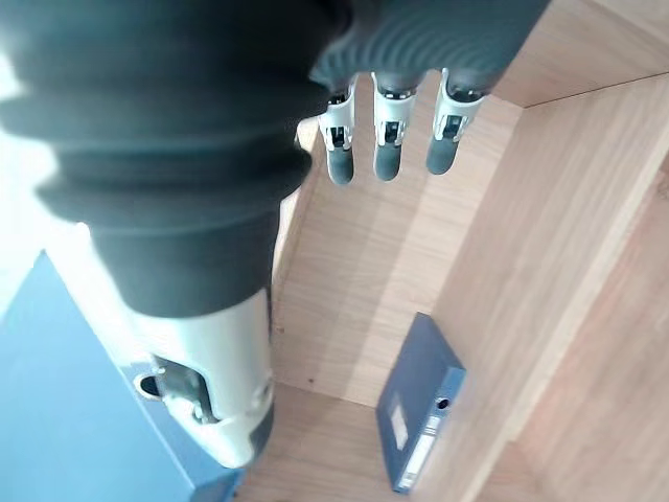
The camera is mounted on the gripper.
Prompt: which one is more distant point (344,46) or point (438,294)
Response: Point (438,294)

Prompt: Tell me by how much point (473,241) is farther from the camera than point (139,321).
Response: 42.8cm

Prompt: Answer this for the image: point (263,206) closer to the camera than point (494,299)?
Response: Yes

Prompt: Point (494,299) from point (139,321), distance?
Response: 42.8cm

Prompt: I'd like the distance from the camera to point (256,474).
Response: 45.1cm

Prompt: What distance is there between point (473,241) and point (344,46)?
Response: 48.3cm

